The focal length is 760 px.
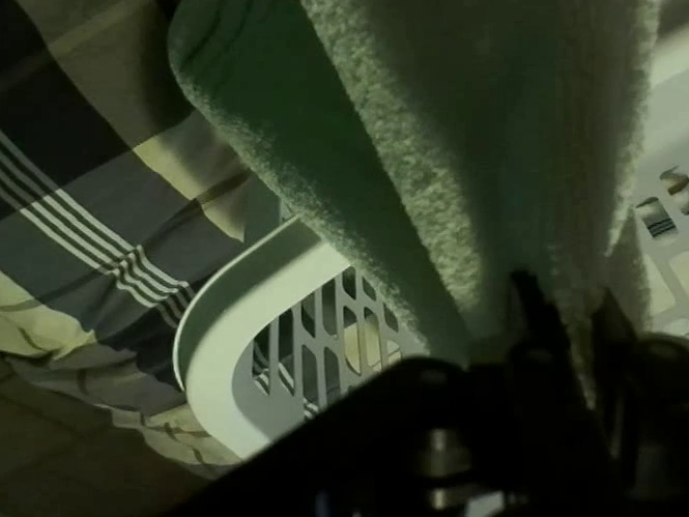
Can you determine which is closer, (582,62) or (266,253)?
(582,62)

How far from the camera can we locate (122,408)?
810 mm

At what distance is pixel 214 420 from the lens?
14.98 inches

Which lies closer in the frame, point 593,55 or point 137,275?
point 593,55

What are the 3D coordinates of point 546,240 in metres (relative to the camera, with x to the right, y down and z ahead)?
(0.041, -0.004, 0.151)

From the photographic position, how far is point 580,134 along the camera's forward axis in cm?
14.8

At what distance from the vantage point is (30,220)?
574 millimetres

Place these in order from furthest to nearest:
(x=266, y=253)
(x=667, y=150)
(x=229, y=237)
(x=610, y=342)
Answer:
(x=667, y=150) > (x=229, y=237) > (x=266, y=253) > (x=610, y=342)

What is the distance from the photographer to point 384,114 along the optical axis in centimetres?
16.9

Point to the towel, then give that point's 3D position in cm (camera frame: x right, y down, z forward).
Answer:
(465, 48), at (2.7, -4.6, 16.3)

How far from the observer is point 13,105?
1.687 ft

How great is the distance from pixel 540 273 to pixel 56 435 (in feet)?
6.599

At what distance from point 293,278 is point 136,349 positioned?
1.379ft

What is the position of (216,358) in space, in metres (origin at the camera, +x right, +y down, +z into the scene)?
(-0.056, 0.044, 0.349)

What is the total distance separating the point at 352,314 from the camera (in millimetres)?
600

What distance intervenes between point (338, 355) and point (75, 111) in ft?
0.787

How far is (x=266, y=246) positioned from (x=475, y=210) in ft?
0.579

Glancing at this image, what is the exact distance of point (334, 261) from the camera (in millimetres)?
320
